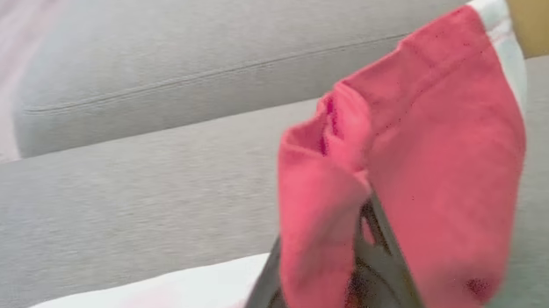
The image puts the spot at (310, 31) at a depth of 44.1 centimetres.
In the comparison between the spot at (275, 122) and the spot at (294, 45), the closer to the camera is the spot at (275, 122).
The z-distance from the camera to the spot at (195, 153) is 30.4 centimetres.
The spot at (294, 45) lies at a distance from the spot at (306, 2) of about 6.1 centimetres.
